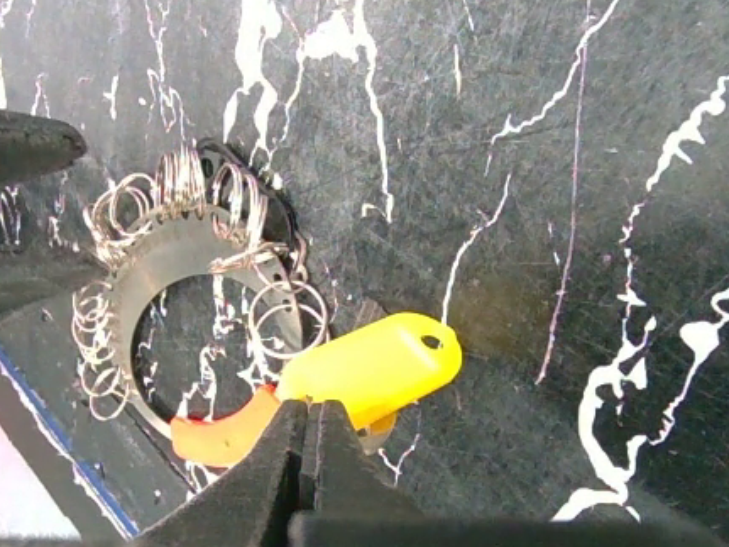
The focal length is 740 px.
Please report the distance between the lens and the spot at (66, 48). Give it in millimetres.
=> Roughly 283 mm
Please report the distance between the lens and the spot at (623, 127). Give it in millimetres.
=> Roughly 143 mm
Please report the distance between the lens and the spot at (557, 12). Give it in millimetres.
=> Roughly 147 mm
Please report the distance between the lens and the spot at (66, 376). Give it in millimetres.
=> Roughly 363 mm
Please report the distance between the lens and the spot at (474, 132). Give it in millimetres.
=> Roughly 166 mm
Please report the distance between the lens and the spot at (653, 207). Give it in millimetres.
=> Roughly 142 mm
